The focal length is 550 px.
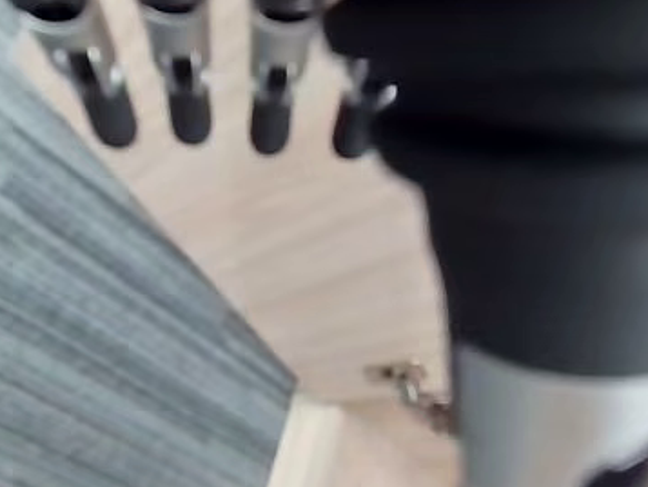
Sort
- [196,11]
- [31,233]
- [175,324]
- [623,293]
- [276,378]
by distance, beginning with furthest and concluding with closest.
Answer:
[276,378]
[175,324]
[31,233]
[196,11]
[623,293]

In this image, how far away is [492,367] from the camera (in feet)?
0.244

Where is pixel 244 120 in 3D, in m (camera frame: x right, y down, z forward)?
(-0.052, -0.078, 0.347)

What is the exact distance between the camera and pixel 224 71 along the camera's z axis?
330 millimetres

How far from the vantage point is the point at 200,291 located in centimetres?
52.7

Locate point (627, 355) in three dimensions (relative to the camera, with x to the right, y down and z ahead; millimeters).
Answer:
(33, 12, 64)

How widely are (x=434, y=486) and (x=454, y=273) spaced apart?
584 mm

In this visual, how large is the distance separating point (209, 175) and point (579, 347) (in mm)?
350

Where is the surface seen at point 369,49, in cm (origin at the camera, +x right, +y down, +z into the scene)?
(0.4, -1.9, 5.5)

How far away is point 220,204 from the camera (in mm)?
407

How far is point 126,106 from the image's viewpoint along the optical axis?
14.5 cm

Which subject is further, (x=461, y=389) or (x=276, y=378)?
(x=276, y=378)

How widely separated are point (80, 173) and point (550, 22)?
48.4 cm

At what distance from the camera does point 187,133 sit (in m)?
0.169

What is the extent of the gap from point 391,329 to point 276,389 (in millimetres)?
197

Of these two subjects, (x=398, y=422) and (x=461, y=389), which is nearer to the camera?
(x=461, y=389)

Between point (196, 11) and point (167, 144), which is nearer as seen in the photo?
point (196, 11)

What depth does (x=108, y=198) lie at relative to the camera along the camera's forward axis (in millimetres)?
480

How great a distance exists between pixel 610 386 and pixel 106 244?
18.09 inches

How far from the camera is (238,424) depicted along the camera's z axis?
519 mm

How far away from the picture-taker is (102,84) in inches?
5.07

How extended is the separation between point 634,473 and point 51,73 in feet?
1.404

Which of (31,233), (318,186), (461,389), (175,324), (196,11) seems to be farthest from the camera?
(175,324)
